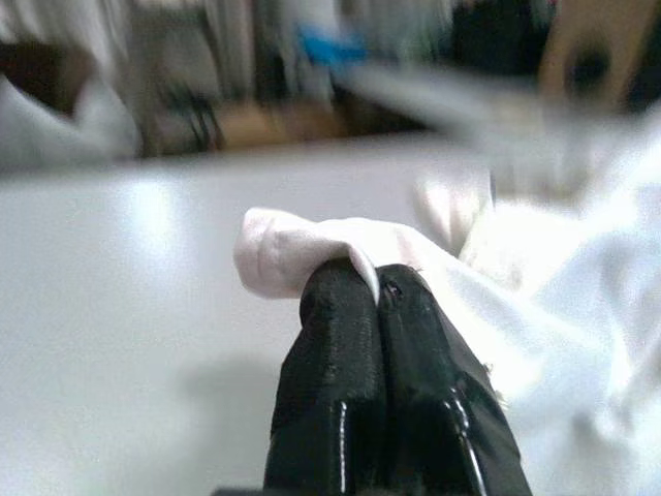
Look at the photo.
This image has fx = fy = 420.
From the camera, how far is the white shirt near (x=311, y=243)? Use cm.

Its depth is about 9.1 centimetres.

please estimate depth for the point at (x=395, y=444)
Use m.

Somewhere near 0.064 metres.

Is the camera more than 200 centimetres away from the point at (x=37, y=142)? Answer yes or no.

No

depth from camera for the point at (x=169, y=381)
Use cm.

24.5 centimetres from the camera.

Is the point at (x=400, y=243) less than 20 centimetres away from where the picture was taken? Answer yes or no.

Yes

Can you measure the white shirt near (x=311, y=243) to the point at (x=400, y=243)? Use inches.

It's about 1.2 inches.

